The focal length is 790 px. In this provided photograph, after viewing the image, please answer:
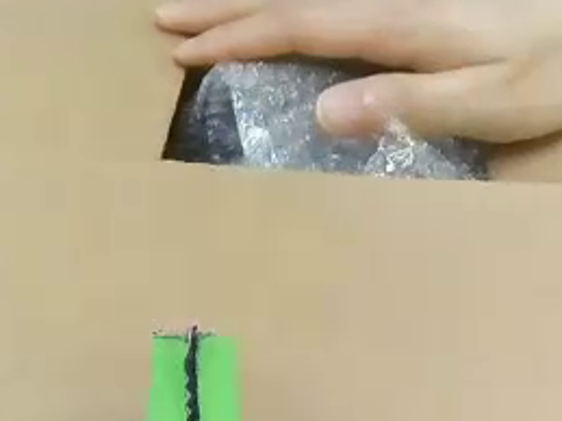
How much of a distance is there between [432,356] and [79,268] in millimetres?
86

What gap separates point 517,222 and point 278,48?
4.16 inches

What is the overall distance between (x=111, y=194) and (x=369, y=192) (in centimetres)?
6.8

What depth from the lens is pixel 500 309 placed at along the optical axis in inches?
6.90

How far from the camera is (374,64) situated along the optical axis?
10.52 inches

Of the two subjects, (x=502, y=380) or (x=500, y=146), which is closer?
(x=502, y=380)

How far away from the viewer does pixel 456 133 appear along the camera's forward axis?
242mm

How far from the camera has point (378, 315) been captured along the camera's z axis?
0.573 ft

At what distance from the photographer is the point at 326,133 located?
0.792ft

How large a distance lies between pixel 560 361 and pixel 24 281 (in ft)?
0.412

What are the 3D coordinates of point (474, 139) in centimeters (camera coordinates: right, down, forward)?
(6.2, -2.1, 24.6)

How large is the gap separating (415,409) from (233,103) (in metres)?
0.125

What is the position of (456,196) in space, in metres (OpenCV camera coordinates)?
(0.046, -0.003, 0.203)

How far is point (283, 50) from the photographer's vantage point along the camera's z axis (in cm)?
26.2

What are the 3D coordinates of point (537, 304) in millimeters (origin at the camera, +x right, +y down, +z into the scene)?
(59, 22, 176)

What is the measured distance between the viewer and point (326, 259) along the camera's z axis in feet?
0.615

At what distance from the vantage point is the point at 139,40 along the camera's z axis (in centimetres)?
27.5

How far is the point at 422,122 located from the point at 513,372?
0.098 metres

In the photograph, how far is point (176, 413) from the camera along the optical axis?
0.119 metres
